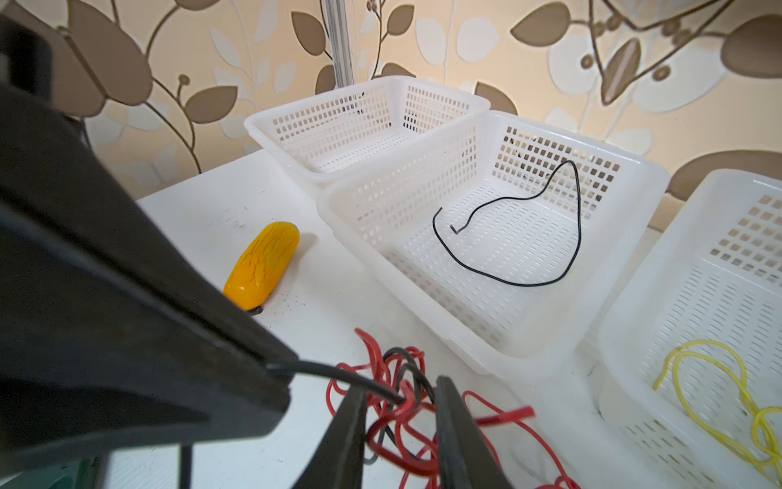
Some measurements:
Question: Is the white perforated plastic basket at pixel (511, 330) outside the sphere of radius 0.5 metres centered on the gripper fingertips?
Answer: No

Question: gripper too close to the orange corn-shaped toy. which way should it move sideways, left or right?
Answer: Right

